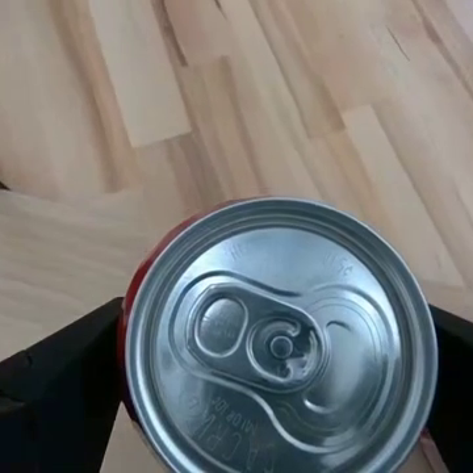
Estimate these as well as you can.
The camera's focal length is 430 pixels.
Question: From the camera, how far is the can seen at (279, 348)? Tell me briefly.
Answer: The can seen at (279, 348) has a depth from the camera of 7.9 cm.

